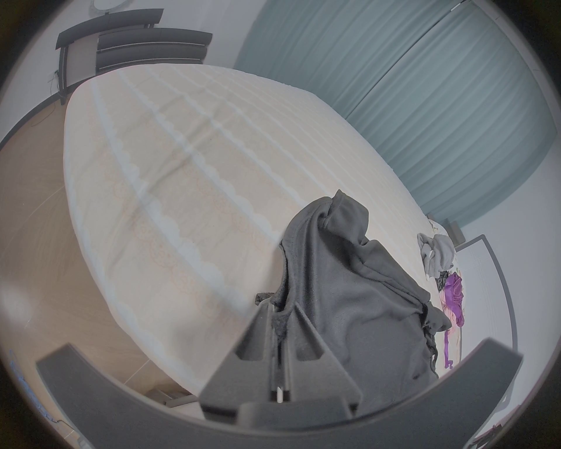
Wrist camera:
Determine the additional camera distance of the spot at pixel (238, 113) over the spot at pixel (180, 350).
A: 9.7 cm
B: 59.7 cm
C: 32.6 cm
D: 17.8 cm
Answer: D
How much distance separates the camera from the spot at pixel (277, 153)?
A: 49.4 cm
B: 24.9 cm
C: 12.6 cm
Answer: B
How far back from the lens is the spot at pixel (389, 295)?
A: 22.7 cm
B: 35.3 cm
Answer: A
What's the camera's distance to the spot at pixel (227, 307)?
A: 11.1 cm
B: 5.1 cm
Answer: A
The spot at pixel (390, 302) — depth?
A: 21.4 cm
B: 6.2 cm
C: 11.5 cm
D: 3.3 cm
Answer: A
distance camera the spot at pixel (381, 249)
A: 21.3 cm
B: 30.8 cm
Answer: A
